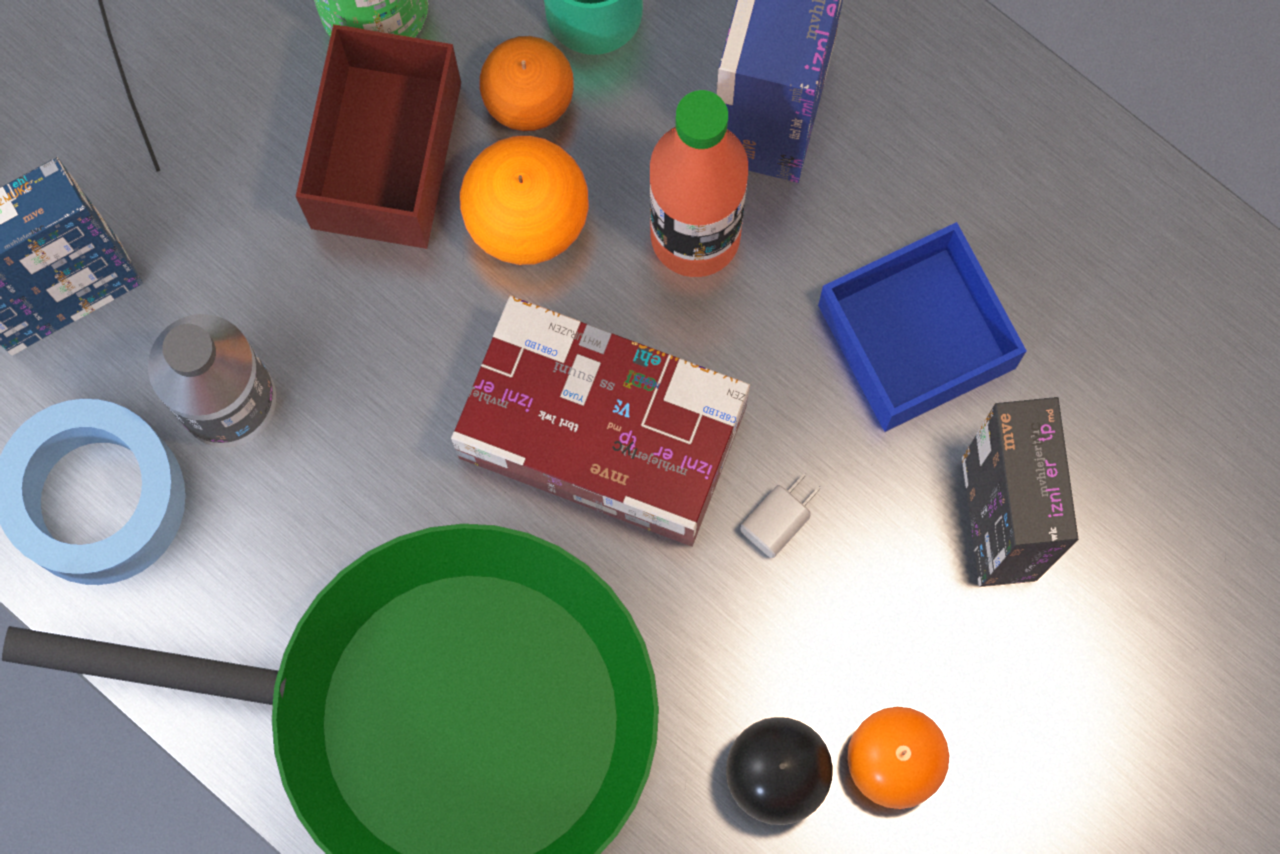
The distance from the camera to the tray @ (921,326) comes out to 1.58 meters.
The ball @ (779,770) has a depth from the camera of 1.46 meters.
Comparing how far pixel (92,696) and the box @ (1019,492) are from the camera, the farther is pixel (92,696).
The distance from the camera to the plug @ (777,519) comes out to 1.53 meters.
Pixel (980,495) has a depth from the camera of 1.50 meters.
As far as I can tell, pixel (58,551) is 1.51 meters from the camera.
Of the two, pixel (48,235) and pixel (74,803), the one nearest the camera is pixel (48,235).
